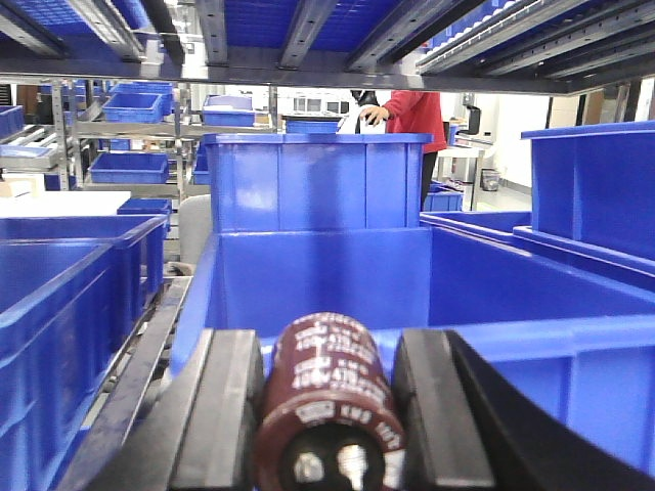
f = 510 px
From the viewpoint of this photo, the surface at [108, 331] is sixty-nine centimetres away.
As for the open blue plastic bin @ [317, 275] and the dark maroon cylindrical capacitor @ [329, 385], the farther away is the open blue plastic bin.
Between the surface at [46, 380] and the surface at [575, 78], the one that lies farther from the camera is the surface at [575, 78].
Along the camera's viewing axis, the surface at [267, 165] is seventy-three centimetres out.
